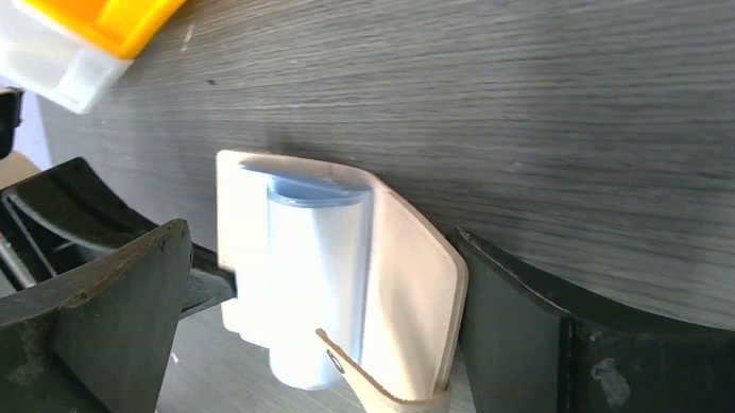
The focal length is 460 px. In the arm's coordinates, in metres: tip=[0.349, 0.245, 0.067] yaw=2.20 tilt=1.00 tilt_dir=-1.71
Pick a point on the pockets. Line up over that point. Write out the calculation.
Pockets: pixel (314, 264)
Where the gripper would land: (391, 208)
Error right in the image ≈ -0.026 m
Error up in the image ≈ -0.028 m
Image right, in the arm's axes = (cos(yaw), sin(yaw)) = (cos(2.20), sin(2.20)) = (-0.589, 0.808)
Image up, in the arm's axes = (-sin(yaw), cos(yaw)) = (-0.808, -0.589)
Move = error right × image right + error up × image up = -0.026 × (-0.589, 0.808) + (-0.028) × (-0.808, -0.589) = (0.038, -0.005) m
New position = tip + move = (0.349, 0.245) + (0.038, -0.005) = (0.387, 0.240) m
Distance to move = √(0.038² + (-0.005)²) = 0.038 m
Lined up before the move (within 0.02 m)? 0.038 ≥ 0.02, so no
